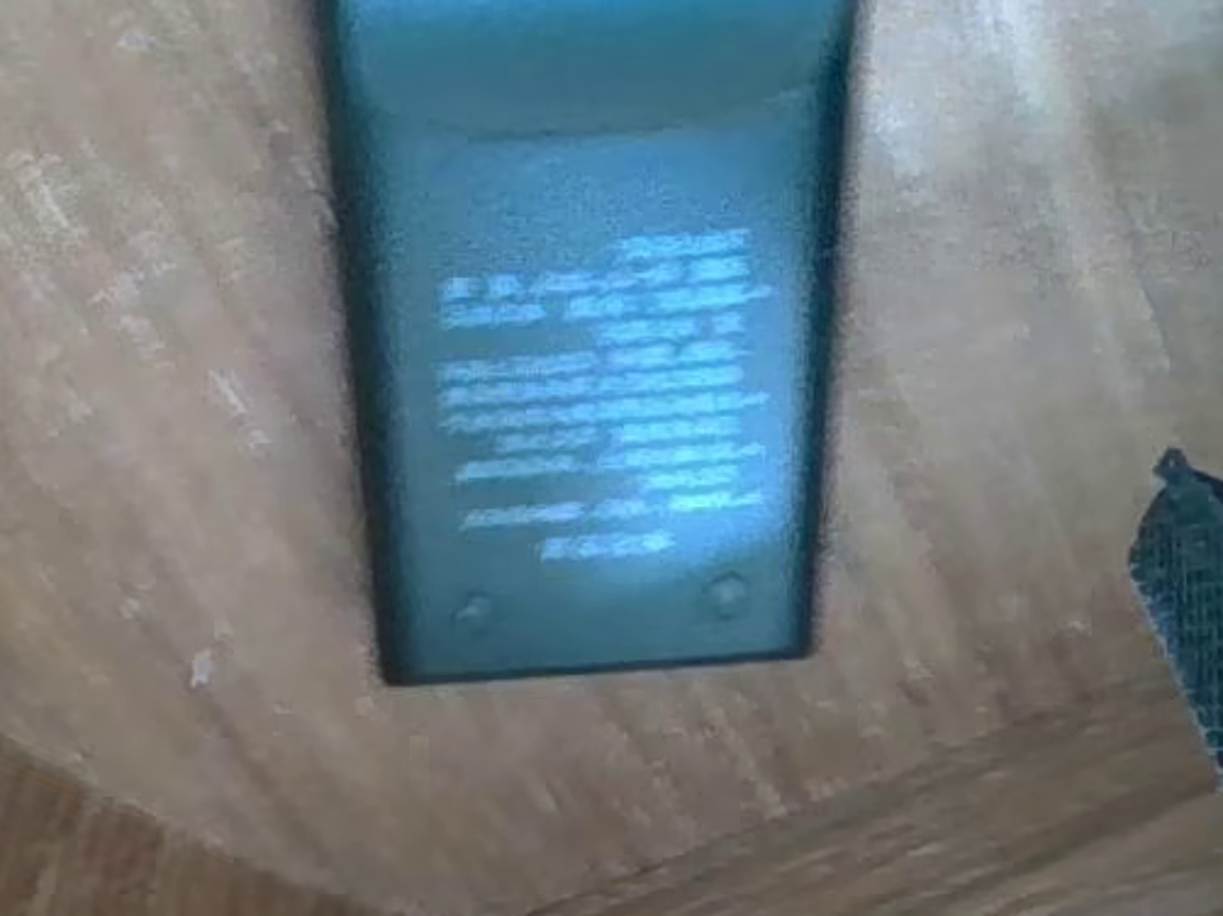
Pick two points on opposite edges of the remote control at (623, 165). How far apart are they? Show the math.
Real size ≈ 5.0 cm
Edge pixels: (334, 165), (841, 165)
Apparent size = 841 − 334 = 507 px
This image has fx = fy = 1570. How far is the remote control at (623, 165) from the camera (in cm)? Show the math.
Depth = focal length × real size ÷ apparent size = 1570 × 5.0 ÷ 507 = 15.5 cm
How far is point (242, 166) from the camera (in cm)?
16.7
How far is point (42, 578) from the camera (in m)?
0.197
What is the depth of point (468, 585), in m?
0.183
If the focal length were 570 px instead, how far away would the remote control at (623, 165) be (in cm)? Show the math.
Depth = focal length × real size ÷ apparent size = 570 × 5.0 ÷ 507 = 5.6 cm
